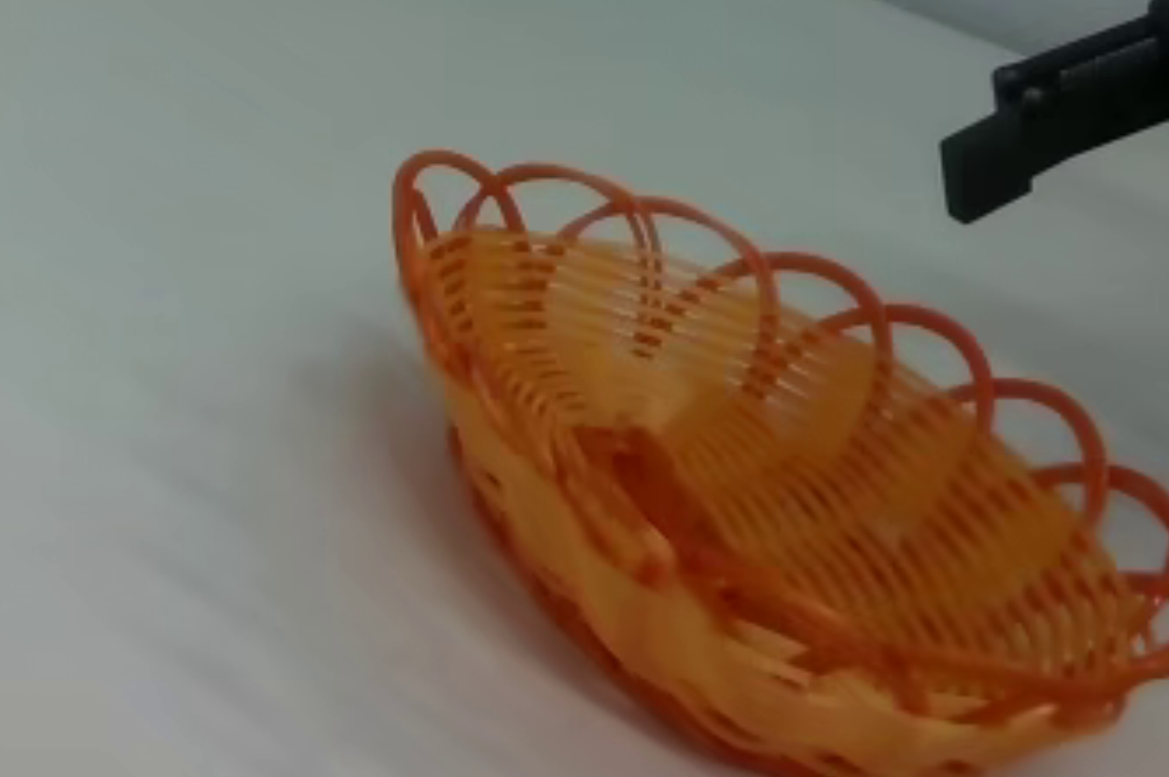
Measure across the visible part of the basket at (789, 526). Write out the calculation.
Physical size ≈ 12.8 cm
Opposite edges: (425, 339), (1140, 685)
Size in the image = sqrt((1140 - 425)^2 + (685 - 339)^2) = 794 px
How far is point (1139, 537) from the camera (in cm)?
44.2
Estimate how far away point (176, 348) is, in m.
0.414
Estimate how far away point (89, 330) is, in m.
0.411
